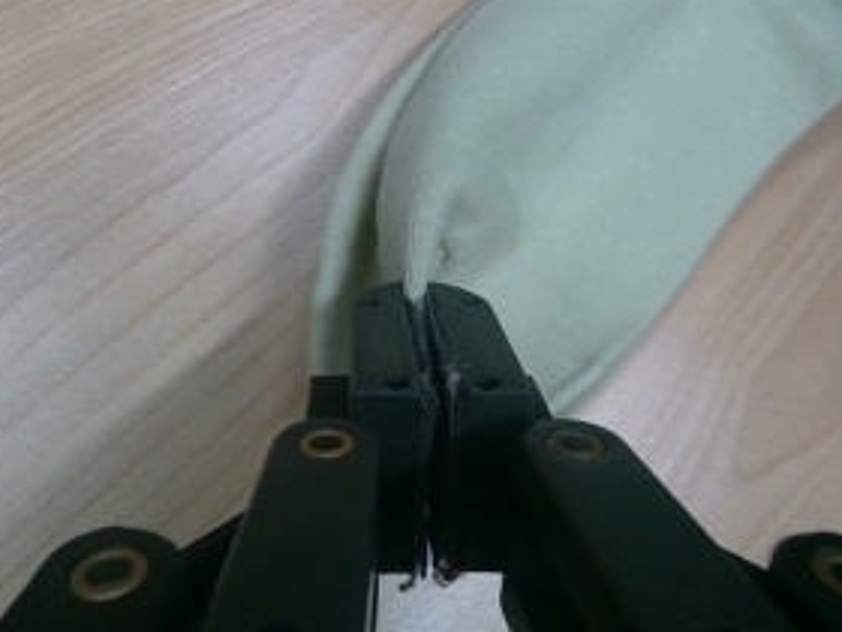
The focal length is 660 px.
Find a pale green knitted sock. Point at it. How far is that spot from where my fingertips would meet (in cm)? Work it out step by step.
Where the fingertips would meet: pixel (407, 363), depth ≈ 11.4 cm
Pale green knitted sock: pixel (587, 118), depth ≈ 14.1 cm
Forward = object depth - fingertip depth = 14.1 - 11.4 = 2.7 cm
Right of the fingertips ≈ 4.2 cm
Down from the fingertips ≈ -5.1 cm
Distance = √(forward² + right² + down²) = √(2.7² + 4.2² + (-5.1)²) = 7.1 cm
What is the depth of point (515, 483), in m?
0.077
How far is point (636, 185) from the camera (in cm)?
14.4
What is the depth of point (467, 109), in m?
0.127
